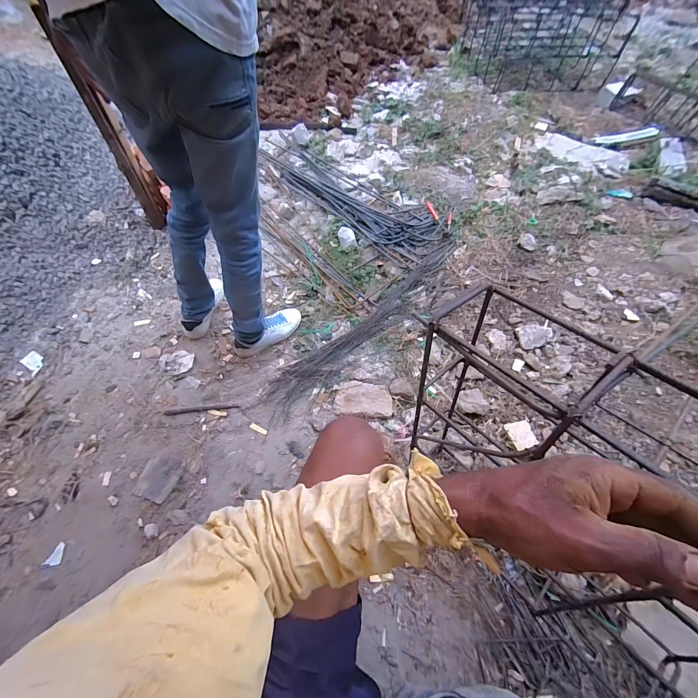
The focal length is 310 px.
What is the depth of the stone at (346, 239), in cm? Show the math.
Endpoints: (342, 226), (349, 249)
Real span ≈ 10.2 cm
Span in pixels = √((349 − 342)² + (249 − 226)²) = 24 px
Depth = focal length × real span / span in pixels = 310 × 10.2 / 24 = 131.8 cm
